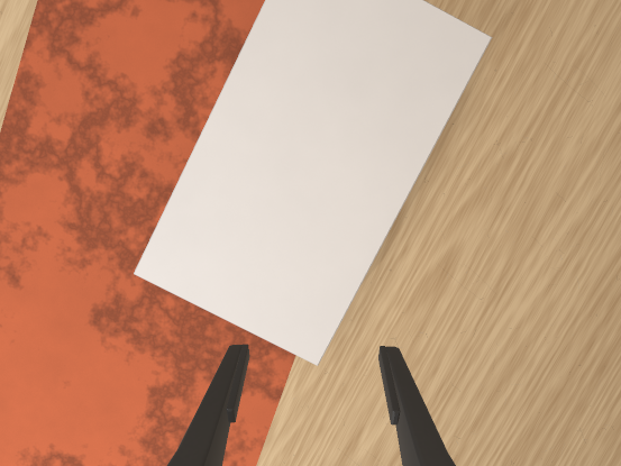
What depth does the camera see the box at (311, 153) at? [inches] Answer: 8.2 inches
Estimate the distance that separates the surface at (620, 63) and the box at (311, 153). [inches] Answer: 9.0 inches
Which is the closer of the two, the surface at (340, 16) or the surface at (317, 446)? Answer: the surface at (340, 16)
Give the depth of the surface at (139, 147) relative to the camera. [inches] Answer: 10.0 inches
which one is more distant the surface at (577, 172) or the surface at (334, 44) Answer: the surface at (577, 172)
